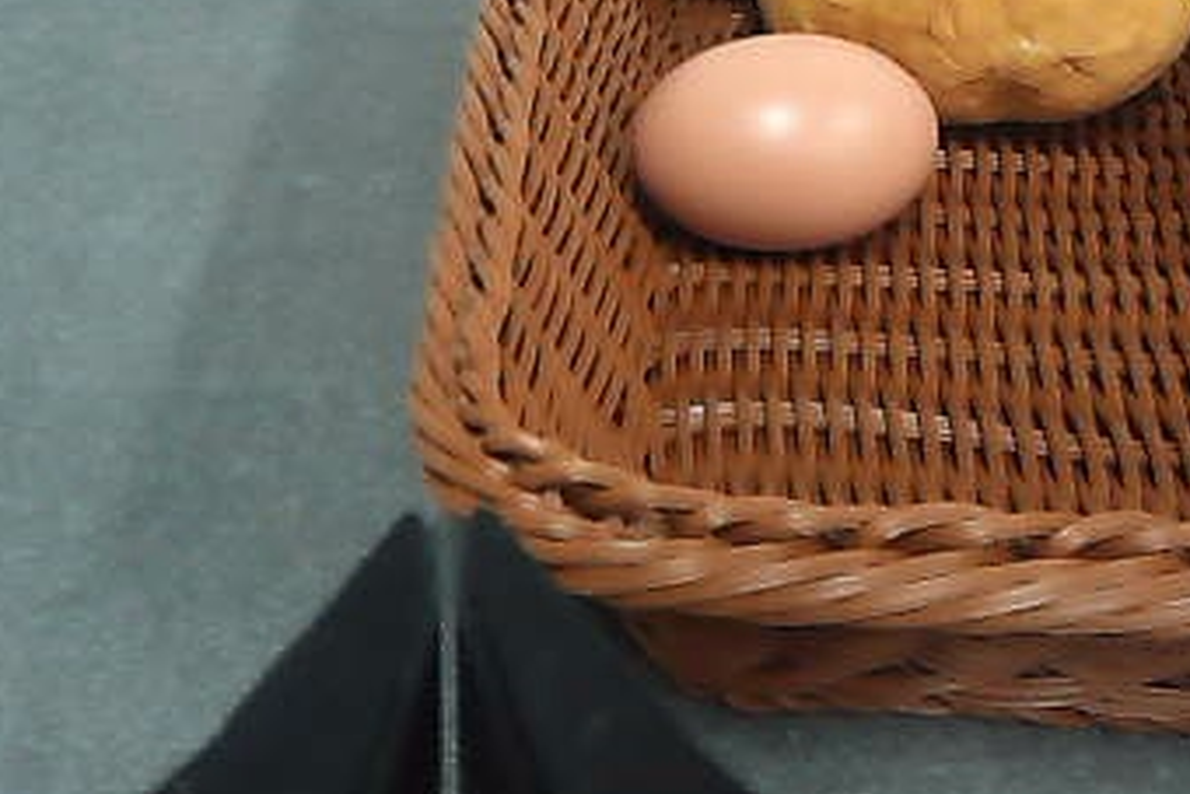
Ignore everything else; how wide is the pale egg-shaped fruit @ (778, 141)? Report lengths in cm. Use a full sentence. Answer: The physical width of the pale egg-shaped fruit @ (778, 141) comes out to 5.8 cm.
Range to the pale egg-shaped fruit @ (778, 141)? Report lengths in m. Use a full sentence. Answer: In camera coordinates, the pale egg-shaped fruit @ (778, 141) has a depth of 0.300 m.
